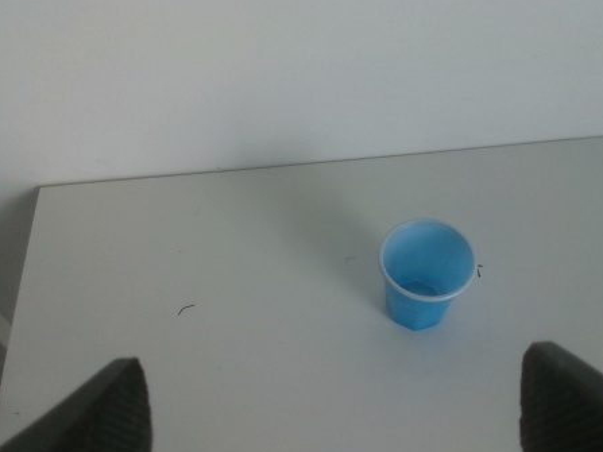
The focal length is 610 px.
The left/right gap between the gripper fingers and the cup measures 8 cm right.
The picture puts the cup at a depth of 49 cm.
